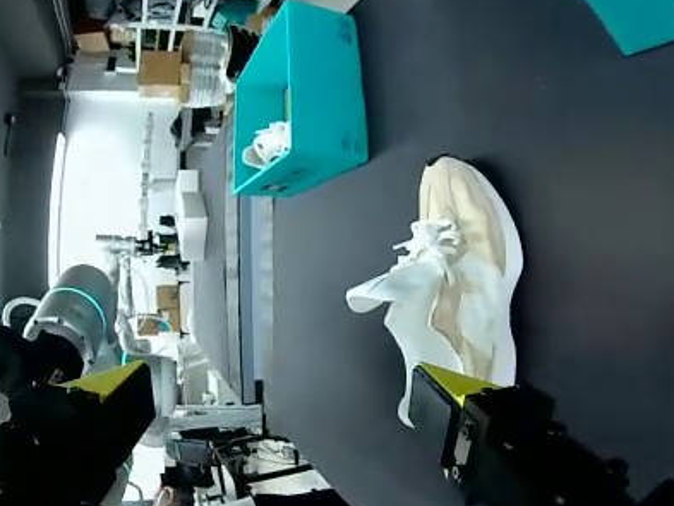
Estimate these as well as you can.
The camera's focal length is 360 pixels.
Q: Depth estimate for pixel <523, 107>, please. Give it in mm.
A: 321 mm
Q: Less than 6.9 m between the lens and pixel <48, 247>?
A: yes
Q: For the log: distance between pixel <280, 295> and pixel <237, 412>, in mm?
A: 1656 mm
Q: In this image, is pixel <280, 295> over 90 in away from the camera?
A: no
